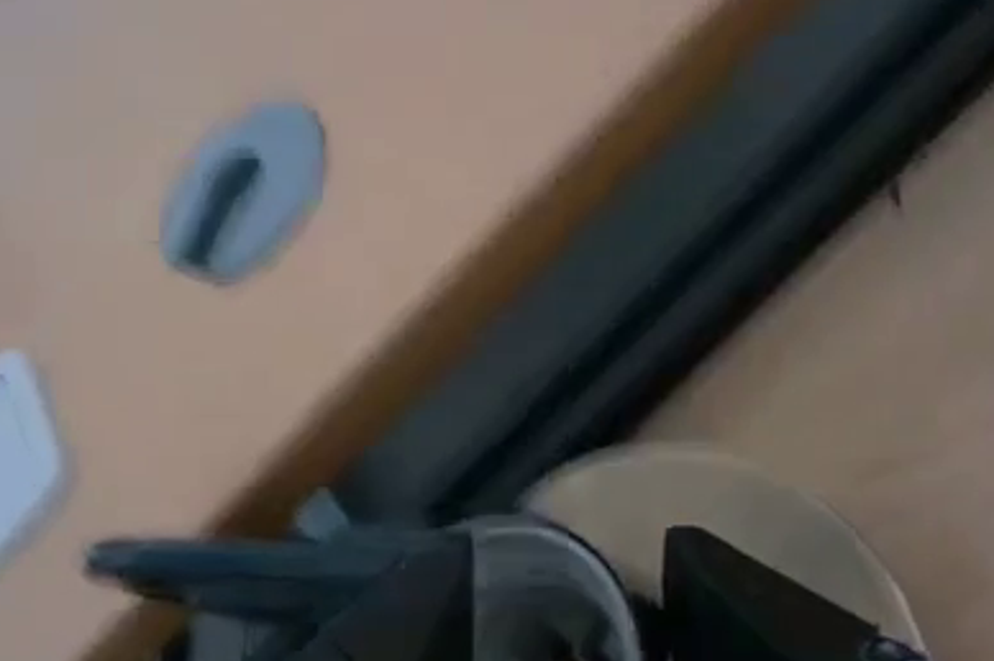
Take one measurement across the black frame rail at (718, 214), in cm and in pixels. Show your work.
Actual size: about 3.9 cm
Edge pixels: (660, 154), (780, 280)
Size in pixels = sqrt((780 - 660)^2 + (280 - 154)^2) = 174 px
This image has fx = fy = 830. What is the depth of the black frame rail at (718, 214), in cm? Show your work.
Depth = focal length * actual size / size in pixels = 830 * 3.9 / 174 = 18.6 cm
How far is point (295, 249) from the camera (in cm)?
25.1
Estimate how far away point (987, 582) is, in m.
0.14
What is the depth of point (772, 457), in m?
0.16
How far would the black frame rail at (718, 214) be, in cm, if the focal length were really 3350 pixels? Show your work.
Depth = focal length * actual size / size in pixels = 3350 * 3.9 / 174 = 75.1 cm
